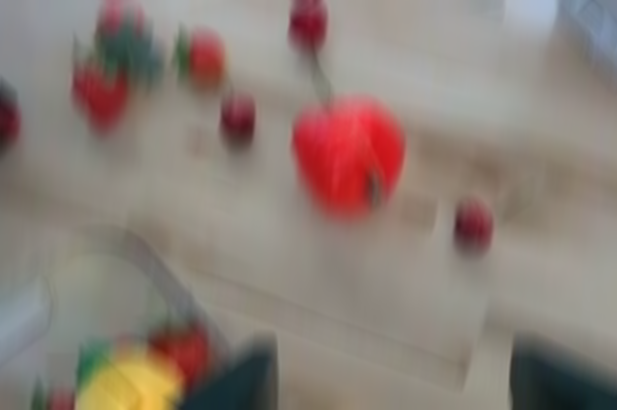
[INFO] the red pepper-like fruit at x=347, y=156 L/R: left
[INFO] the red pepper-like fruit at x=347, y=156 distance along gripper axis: 20.2 centimetres
